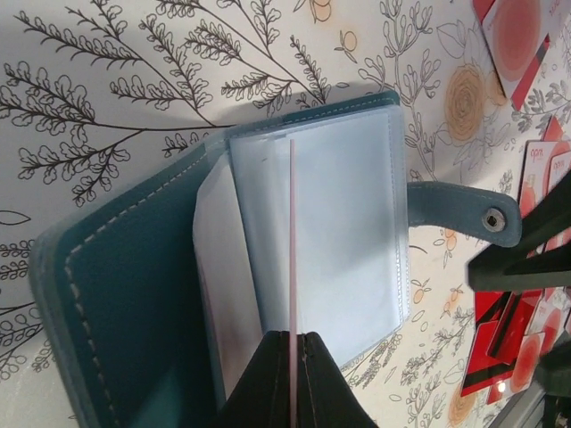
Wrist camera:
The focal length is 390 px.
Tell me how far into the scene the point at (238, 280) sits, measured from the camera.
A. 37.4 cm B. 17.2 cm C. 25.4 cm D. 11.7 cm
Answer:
D
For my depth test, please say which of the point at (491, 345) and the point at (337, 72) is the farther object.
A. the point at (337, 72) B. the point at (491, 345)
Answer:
B
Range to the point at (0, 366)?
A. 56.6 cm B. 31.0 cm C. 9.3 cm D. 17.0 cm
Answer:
C
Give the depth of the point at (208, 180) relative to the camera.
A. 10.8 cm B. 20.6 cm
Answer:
A
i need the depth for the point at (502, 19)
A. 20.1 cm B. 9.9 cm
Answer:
A
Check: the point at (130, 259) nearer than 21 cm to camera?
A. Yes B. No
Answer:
A
